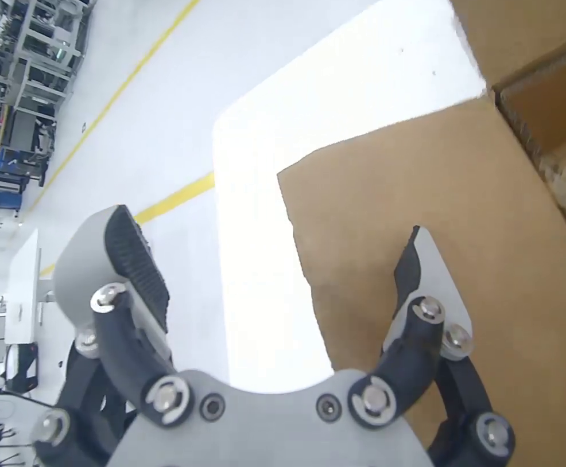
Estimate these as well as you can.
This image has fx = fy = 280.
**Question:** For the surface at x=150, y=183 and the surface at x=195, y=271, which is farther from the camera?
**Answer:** The surface at x=150, y=183.

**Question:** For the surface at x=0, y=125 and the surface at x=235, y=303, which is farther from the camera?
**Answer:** The surface at x=0, y=125.

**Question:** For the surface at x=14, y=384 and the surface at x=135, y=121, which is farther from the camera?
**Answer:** The surface at x=14, y=384.

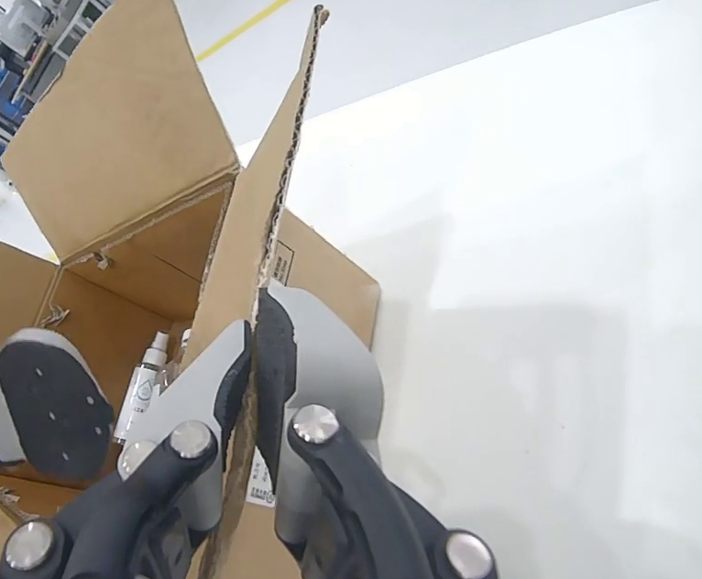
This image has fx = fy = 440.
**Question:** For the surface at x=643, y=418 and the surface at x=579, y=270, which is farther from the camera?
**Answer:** The surface at x=579, y=270.

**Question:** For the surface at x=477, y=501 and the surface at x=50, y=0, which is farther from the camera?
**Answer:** The surface at x=50, y=0.

